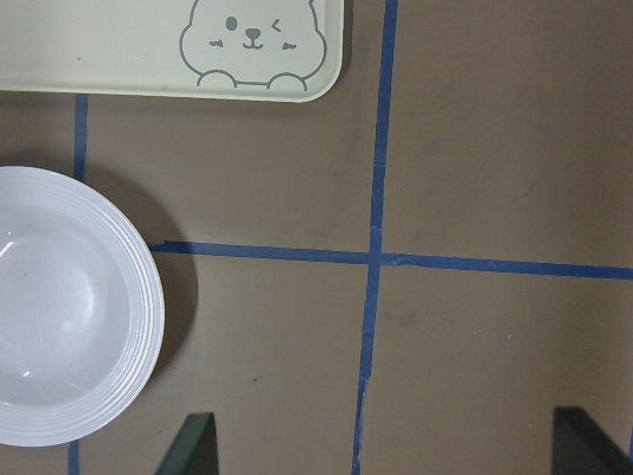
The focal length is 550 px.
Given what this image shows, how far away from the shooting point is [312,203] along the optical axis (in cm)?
44.9

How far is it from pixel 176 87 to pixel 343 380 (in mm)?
278

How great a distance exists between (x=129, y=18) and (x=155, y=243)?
0.593ft

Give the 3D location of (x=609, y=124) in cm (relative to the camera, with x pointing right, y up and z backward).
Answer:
(23.8, 9.1, -43.0)

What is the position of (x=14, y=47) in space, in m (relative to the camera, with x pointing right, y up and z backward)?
(-0.240, 0.151, -0.443)

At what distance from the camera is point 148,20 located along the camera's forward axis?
0.435 metres

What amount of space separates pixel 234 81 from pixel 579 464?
380 mm

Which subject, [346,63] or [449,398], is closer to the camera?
[346,63]

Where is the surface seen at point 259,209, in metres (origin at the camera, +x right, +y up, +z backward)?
(-0.047, 0.023, -0.452)

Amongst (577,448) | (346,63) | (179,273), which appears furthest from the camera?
(179,273)

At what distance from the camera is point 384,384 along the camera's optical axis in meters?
0.466

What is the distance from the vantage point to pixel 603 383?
1.502 feet

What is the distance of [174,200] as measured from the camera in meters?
0.454

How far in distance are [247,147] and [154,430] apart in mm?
254

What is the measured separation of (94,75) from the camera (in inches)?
17.45

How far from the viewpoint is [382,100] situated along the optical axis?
436 millimetres

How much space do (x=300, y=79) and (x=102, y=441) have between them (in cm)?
34.9

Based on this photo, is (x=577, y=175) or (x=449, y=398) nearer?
(x=577, y=175)

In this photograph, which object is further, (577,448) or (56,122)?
(56,122)

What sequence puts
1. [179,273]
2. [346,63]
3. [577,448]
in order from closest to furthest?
1. [577,448]
2. [346,63]
3. [179,273]

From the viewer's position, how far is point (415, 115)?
0.436m

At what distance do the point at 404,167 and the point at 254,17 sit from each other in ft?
0.554

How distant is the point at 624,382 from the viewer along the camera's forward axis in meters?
0.457
